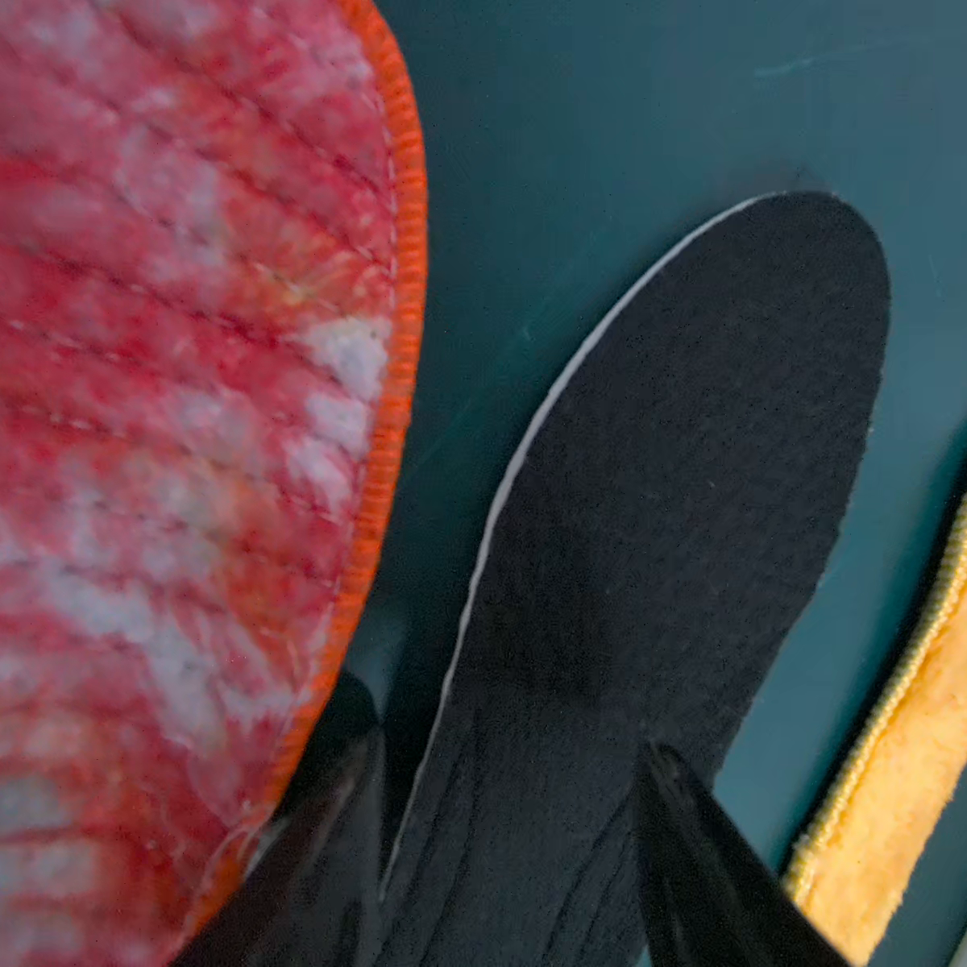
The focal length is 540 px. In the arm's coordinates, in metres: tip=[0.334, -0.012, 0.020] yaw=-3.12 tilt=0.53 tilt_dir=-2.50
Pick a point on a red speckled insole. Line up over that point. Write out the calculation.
Red speckled insole: at (89, 209)
Where the gripper would land: (509, 765)
Offset right in the picture ~ -0.052 m
Offset up in the picture ~ 0.083 m
Picture right, in the arm's axes = (cos(yaw), sin(yaw)) = (cos(-3.12), sin(-3.12)) = (-1.000, -0.022)
Picture up, in the arm's axes = (-sin(yaw), cos(yaw)) = (0.022, -1.000)
Move = offset right * picture right + offset up * picture up = -0.052 * (-1.000, -0.022) + 0.083 * (0.022, -1.000) = (0.054, -0.082) m
New position = tip + move = (0.334, -0.012) + (0.054, -0.082) = (0.388, -0.094) m
Distance to move = sqrt(0.054**2 + (-0.082)**2) = 0.098 m
Lined up before the move (within 0.02 m)? 0.098 >= 0.02, so no
